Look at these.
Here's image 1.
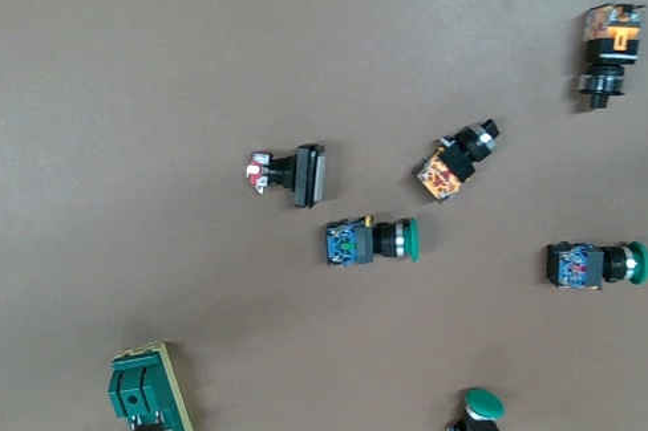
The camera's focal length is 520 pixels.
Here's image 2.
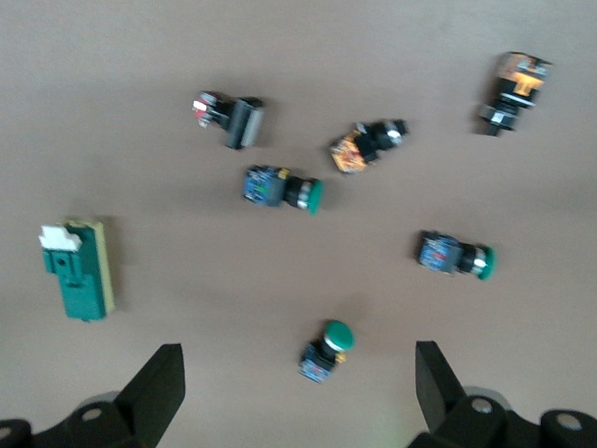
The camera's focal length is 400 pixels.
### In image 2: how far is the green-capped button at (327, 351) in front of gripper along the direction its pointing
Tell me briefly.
About 11.7 inches along the axis.

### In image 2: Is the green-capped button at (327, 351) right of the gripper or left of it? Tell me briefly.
Right for the green-capped button at (327, 351).

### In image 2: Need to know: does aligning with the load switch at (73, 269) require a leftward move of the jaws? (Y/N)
Y

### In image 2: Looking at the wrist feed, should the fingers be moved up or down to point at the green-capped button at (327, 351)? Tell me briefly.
Down in the wrist-cam view.

